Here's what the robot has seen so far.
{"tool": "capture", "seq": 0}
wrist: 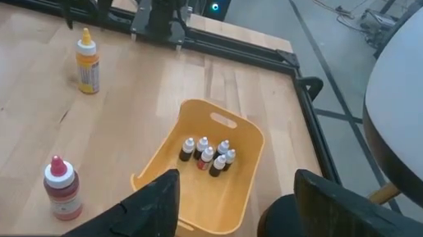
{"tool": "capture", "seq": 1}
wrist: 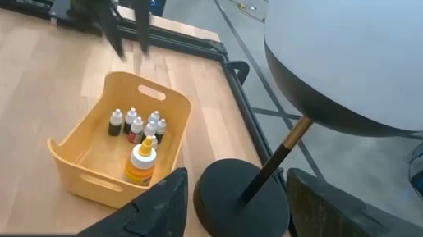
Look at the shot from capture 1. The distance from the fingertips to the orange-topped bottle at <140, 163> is 205 mm.
